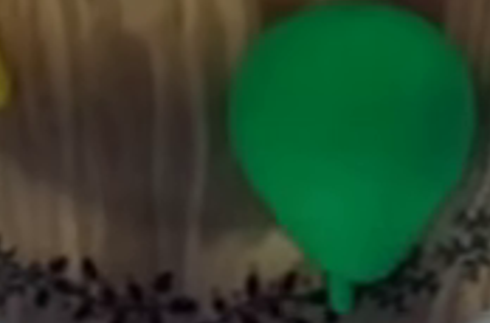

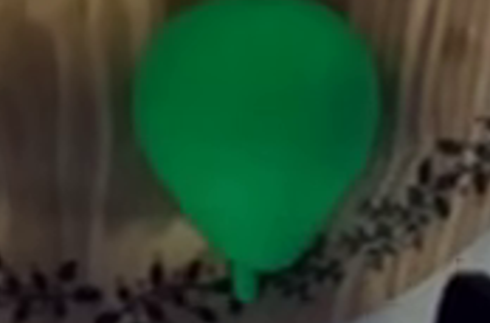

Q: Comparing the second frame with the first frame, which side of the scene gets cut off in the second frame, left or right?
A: left
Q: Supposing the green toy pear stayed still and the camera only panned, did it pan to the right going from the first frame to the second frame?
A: yes
